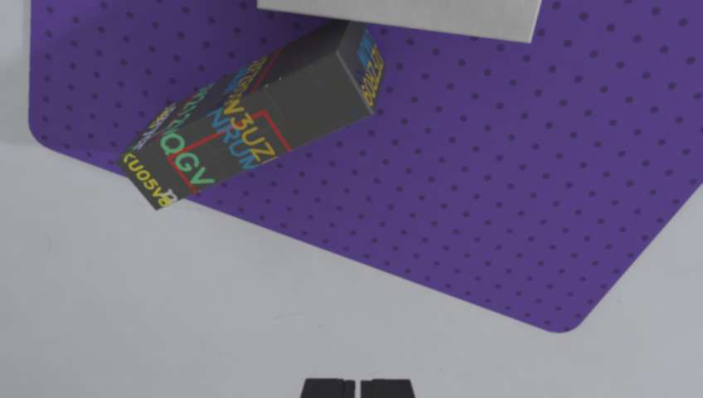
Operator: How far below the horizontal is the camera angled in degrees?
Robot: 54
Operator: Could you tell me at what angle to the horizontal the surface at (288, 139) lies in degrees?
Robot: 0
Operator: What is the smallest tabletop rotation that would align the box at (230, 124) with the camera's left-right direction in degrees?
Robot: 30
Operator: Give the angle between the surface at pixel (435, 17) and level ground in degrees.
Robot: 0
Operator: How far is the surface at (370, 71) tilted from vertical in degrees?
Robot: 0
